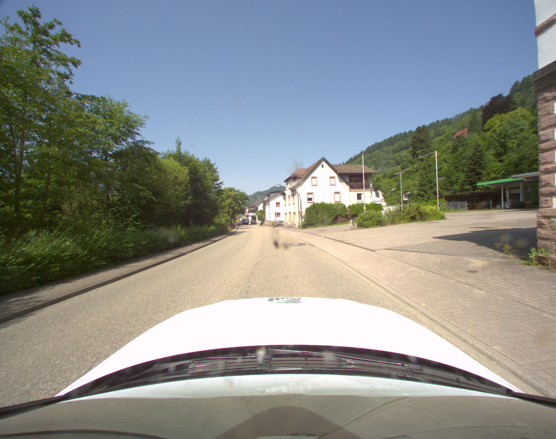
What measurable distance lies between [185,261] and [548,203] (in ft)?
35.3

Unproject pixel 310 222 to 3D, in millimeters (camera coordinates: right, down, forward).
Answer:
(4226, 593, 30633)

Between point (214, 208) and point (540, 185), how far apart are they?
1161 inches

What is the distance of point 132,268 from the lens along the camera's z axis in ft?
24.2

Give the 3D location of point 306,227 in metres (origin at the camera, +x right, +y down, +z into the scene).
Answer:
(3.69, 1.39, 31.10)

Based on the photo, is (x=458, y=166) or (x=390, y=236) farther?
(x=458, y=166)

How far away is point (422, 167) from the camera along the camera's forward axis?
221ft

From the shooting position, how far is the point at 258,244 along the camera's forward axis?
13606 mm

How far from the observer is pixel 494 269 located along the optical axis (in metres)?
4.50

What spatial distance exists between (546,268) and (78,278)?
37.8 ft

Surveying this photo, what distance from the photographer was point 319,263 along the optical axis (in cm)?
718

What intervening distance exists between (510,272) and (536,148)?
8.48 feet

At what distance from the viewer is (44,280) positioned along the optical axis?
18.7 feet

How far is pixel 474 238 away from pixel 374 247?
3.72m

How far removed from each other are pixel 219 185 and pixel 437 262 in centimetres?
2980

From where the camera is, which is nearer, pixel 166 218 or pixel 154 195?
pixel 154 195

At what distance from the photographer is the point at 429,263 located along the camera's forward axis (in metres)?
5.65

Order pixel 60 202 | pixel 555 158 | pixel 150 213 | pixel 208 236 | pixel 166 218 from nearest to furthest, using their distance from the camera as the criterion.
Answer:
pixel 555 158 < pixel 60 202 < pixel 150 213 < pixel 166 218 < pixel 208 236

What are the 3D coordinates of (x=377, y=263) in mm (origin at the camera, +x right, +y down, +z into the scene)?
(2982, 1382, 6472)

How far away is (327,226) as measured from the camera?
30.4m

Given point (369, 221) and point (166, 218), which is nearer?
point (166, 218)

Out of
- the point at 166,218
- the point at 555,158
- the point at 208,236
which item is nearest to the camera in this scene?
the point at 555,158

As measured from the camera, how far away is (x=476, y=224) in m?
13.5
